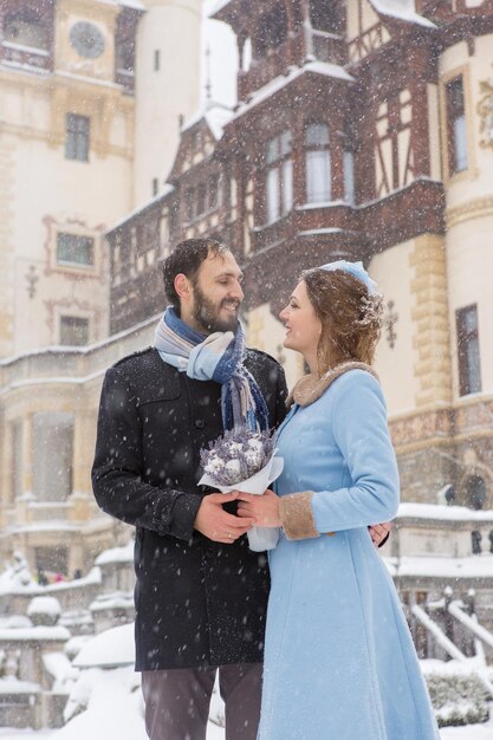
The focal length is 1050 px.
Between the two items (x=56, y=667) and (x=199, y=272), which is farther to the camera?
(x=56, y=667)

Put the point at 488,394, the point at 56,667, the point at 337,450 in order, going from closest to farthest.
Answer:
1. the point at 337,450
2. the point at 56,667
3. the point at 488,394

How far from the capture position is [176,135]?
110ft

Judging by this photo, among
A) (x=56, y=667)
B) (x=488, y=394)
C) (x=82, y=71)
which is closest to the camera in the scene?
(x=56, y=667)

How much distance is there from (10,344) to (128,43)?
10891 mm

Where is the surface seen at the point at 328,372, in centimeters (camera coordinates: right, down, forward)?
(23, 1, 300)

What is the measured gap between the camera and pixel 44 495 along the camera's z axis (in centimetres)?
2862

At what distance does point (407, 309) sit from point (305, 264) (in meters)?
2.43

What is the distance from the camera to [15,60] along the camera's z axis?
32844 mm

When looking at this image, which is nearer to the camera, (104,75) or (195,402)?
(195,402)

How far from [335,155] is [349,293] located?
711 inches

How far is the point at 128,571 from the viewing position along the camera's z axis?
13633 millimetres

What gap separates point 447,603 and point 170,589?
7841mm

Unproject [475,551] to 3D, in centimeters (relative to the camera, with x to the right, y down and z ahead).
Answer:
(271, 215, 1239)

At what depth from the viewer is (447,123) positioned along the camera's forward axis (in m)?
19.4

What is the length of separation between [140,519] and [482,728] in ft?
19.8

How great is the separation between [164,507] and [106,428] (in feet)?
1.23

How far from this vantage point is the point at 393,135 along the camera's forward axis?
65.5ft

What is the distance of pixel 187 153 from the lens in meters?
27.6

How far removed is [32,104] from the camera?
3288 centimetres

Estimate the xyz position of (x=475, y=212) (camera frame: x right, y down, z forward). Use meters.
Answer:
(4.10, -2.82, 18.72)

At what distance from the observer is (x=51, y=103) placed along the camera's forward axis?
33.0 metres
